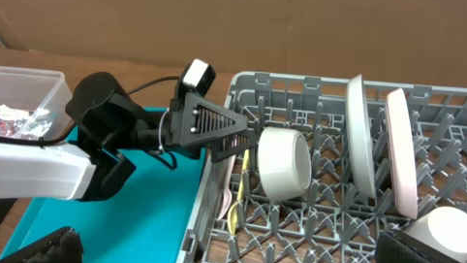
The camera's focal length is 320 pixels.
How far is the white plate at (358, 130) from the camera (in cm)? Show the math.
Real span ≈ 15.7 cm
Opposite edges: (352, 79), (366, 195)
Apparent span = √((366 − 352)² + (195 − 79)²) = 117 px
Distance from the camera = focal length × real span ÷ apparent span = 320 × 15.7 ÷ 117 = 42.9 cm
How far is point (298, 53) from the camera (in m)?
0.68
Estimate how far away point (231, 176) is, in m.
0.56
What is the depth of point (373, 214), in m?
0.49
